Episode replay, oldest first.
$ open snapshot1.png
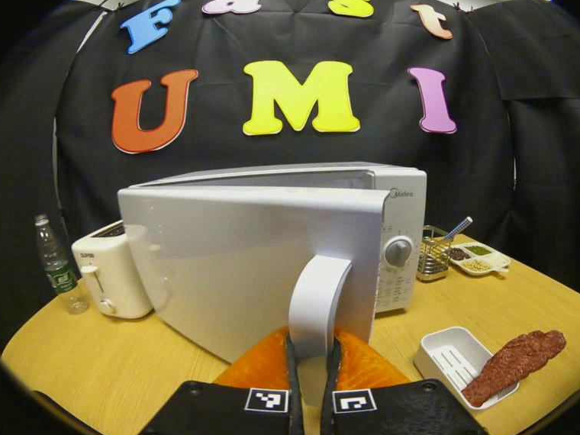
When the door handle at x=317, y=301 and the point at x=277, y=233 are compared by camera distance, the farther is the point at x=277, y=233.
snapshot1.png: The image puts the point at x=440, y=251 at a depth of 16 in.
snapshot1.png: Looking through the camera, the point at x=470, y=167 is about 27 in away.
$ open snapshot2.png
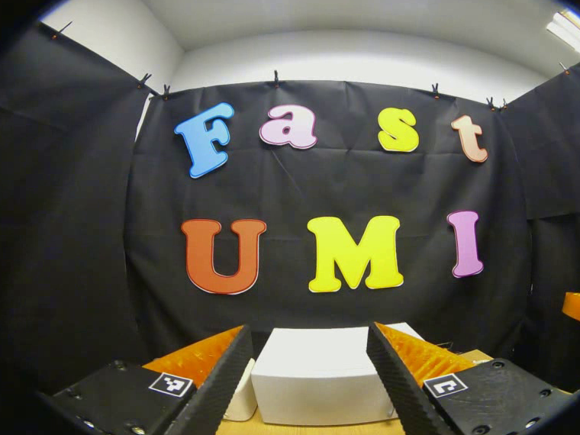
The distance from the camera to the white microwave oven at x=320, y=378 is 14 in.
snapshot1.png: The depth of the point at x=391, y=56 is 24 in.
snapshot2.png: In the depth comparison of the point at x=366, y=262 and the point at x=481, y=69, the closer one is the point at x=366, y=262.
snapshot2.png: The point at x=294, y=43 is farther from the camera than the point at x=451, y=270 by 13 in.
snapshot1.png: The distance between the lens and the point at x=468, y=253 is 18 in.
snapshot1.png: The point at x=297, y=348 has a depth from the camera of 4 in.
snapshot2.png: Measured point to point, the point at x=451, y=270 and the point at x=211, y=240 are 34 in apart.
